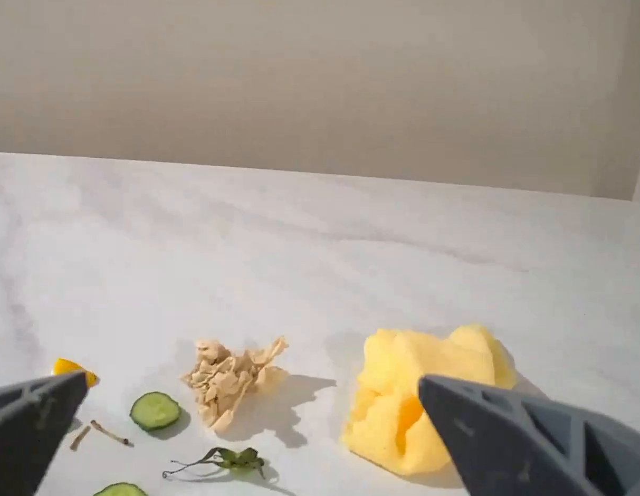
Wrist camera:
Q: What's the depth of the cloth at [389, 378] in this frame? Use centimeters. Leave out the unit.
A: 31.0
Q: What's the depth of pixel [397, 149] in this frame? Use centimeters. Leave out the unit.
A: 107.0
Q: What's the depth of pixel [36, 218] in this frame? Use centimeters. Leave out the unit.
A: 56.1
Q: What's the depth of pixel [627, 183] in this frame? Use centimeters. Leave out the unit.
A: 116.0
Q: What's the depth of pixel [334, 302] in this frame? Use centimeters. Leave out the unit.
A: 45.1
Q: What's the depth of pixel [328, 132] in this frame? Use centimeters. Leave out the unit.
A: 104.2
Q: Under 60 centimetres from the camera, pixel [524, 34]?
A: Nope.
